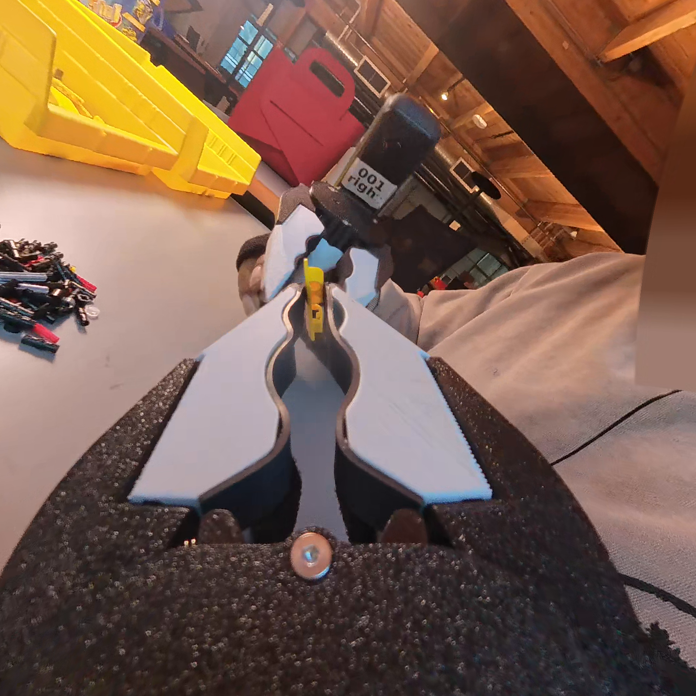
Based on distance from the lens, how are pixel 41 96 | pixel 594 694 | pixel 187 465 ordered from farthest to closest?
pixel 41 96 > pixel 187 465 > pixel 594 694

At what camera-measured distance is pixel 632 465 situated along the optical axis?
22.6 cm

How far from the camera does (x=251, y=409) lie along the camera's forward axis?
0.264ft

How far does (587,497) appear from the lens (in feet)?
0.75

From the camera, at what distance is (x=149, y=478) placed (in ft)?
0.21

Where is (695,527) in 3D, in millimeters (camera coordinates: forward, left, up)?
(193, -164, -84)

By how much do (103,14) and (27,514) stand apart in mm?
735

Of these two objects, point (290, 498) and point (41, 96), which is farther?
point (41, 96)

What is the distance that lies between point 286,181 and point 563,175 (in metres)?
4.01

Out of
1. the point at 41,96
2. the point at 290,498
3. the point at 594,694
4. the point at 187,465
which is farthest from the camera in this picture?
the point at 41,96

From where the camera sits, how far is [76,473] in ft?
0.21

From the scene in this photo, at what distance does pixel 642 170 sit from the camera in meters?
3.73

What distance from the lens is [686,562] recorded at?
187 mm

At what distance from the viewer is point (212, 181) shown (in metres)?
0.53

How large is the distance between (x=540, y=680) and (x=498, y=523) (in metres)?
0.02

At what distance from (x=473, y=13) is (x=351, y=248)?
14.383 feet

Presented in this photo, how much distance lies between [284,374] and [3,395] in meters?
0.15

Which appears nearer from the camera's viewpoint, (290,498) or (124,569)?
(124,569)

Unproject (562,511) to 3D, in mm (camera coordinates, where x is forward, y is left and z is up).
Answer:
(67, -36, -27)

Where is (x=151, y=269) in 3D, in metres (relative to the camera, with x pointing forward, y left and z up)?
(0.307, 0.180, 0.072)

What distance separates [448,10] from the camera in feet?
10.68

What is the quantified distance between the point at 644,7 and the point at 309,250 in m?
4.49

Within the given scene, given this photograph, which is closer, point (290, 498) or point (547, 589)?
point (547, 589)
